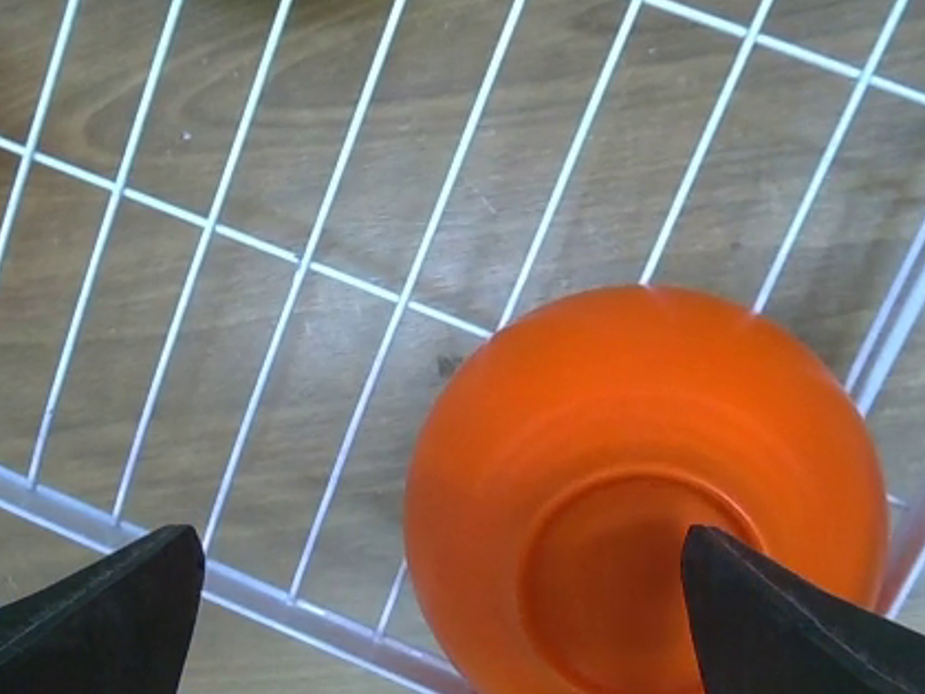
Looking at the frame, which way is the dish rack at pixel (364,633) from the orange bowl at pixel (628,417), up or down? down
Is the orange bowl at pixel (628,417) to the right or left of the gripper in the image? right
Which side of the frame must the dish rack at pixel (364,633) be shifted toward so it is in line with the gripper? right
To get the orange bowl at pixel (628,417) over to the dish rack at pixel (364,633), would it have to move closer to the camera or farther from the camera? farther
